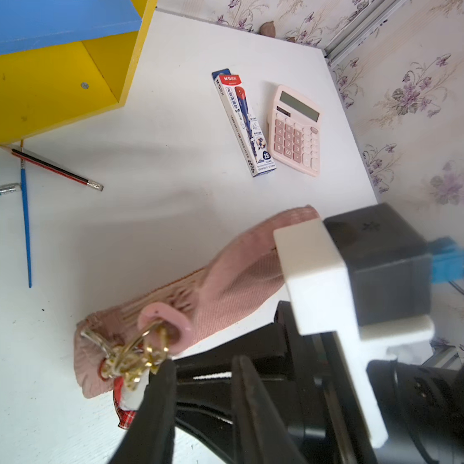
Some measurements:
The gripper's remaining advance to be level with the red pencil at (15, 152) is 0.249m.
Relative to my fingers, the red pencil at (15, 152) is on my left.
